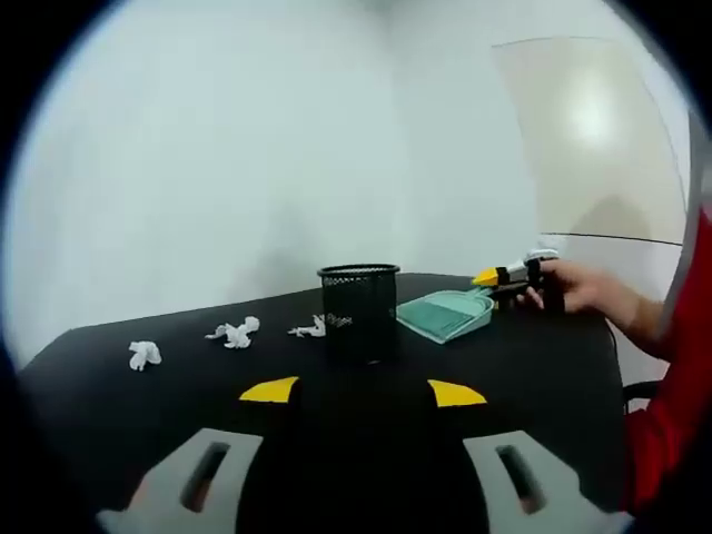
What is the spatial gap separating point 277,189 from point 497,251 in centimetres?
68.6

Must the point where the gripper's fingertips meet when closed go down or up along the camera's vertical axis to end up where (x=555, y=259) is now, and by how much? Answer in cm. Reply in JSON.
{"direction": "up", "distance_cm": 7.6}

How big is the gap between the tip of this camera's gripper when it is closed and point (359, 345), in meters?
0.111

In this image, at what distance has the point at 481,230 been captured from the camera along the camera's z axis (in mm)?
701

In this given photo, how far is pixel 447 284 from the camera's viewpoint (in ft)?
2.088

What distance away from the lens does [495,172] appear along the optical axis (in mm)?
623

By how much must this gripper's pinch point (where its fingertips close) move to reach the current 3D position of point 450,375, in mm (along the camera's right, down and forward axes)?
(81, 41, 66)

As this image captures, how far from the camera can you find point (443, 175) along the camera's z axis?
76.9 cm

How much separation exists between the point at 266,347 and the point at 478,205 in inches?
28.84

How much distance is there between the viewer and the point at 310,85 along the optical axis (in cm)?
56.9

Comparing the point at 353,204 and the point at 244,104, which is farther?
the point at 353,204

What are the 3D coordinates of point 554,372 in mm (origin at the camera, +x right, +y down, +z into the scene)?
(181, 92, 153)

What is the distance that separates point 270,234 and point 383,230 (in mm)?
419

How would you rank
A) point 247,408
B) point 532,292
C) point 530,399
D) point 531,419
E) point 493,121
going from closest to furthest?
point 247,408
point 531,419
point 530,399
point 532,292
point 493,121

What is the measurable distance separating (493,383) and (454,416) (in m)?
0.126

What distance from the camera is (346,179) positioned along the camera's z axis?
2.342ft

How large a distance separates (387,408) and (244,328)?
10.23 inches

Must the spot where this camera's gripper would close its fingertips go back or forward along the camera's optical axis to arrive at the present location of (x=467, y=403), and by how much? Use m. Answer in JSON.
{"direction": "back", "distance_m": 0.043}

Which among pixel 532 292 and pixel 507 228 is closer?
pixel 532 292

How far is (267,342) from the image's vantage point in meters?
0.287

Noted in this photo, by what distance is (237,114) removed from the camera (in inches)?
17.68

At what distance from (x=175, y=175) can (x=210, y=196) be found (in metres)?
0.115

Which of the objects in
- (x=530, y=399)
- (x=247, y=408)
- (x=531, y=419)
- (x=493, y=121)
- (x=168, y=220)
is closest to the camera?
(x=247, y=408)

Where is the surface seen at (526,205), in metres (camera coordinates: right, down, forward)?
(0.498, -0.211, 0.569)

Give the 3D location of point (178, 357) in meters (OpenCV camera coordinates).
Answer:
(-0.231, 0.104, 0.213)

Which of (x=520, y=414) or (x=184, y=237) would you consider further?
(x=184, y=237)

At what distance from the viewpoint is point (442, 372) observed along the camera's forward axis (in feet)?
0.649
